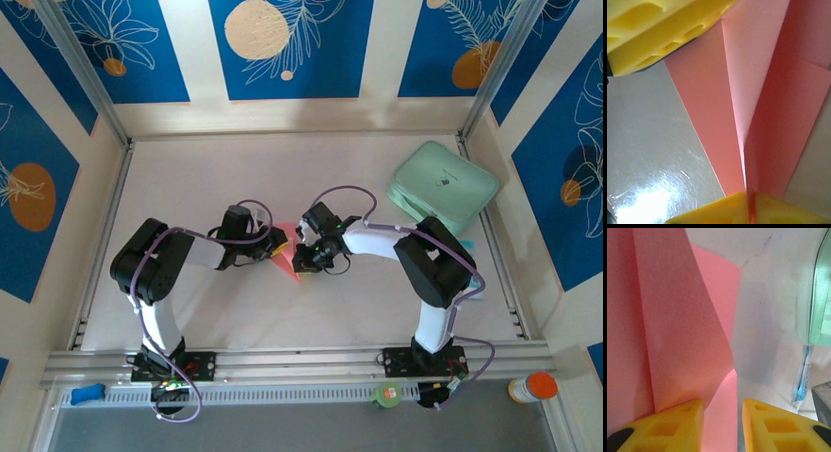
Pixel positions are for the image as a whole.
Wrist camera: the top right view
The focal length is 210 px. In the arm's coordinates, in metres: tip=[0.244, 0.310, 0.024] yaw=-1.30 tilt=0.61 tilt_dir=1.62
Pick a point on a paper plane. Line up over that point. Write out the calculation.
Paper plane: at (776, 122)
Spot straight below the gripper: (760, 192)
Error right in the image ≈ 0.006 m
Error up in the image ≈ 0.037 m
Image right, in the arm's axes = (cos(yaw), sin(yaw)) = (cos(-1.30), sin(-1.30)) = (0.267, -0.964)
Image up, in the arm's axes = (-sin(yaw), cos(yaw)) = (0.964, 0.267)
Move = error right × image right + error up × image up = 0.006 × (0.267, -0.964) + 0.037 × (0.964, 0.267) = (0.037, 0.004) m
Target = tip + move = (0.244, 0.310) + (0.037, 0.004) = (0.281, 0.314) m
Distance to move = √(0.037² + 0.004²) = 0.037 m
Already lined up (within 0.02 m)? 0.037 ≥ 0.02, so no
